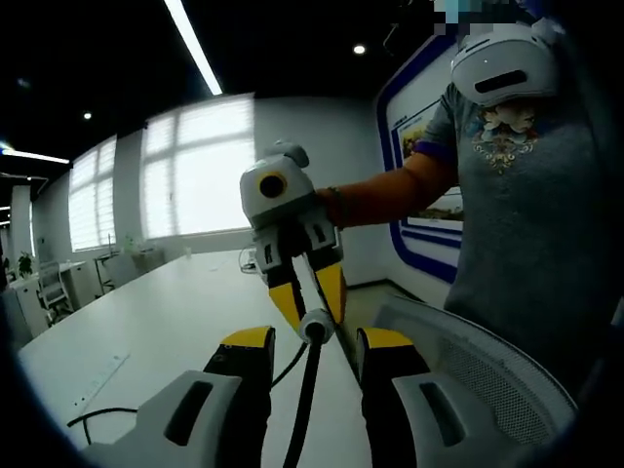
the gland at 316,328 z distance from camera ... 0.12 m
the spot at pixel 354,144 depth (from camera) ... 2.34 m
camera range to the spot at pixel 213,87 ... 1.68 m
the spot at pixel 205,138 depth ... 2.15 m
